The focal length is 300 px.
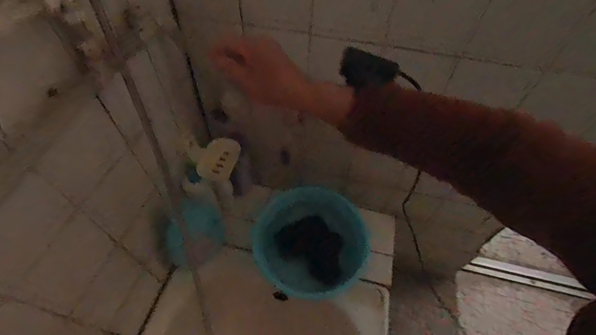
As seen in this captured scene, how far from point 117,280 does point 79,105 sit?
42.2cm

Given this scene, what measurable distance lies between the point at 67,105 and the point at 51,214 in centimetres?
18.3

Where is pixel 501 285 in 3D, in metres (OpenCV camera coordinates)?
(0.865, 0.501, 1.252)

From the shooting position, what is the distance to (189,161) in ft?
2.56

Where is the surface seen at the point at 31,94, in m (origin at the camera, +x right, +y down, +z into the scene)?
(-0.359, -0.099, 0.398)

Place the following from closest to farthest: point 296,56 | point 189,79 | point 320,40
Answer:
point 320,40, point 296,56, point 189,79

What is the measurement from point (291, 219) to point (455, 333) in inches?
33.71

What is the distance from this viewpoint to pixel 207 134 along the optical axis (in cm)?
86.3

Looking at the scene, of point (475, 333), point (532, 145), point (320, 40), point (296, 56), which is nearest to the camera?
point (532, 145)

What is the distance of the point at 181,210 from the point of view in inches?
31.45

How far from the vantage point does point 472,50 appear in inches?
18.87

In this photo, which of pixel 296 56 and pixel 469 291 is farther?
pixel 469 291

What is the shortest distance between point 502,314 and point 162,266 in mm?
1333

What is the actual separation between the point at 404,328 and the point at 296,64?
106.5 cm

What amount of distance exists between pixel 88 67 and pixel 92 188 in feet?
0.74

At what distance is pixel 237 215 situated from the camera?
36.43 inches

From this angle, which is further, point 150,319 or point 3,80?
point 150,319

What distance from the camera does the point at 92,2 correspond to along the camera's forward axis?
41.0 cm

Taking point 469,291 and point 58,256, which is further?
point 469,291

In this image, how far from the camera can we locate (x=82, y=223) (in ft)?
1.84

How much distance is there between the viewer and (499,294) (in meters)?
1.25

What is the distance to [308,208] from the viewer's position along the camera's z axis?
3.047 ft

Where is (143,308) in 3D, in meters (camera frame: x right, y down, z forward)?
(-0.391, 0.356, 0.747)
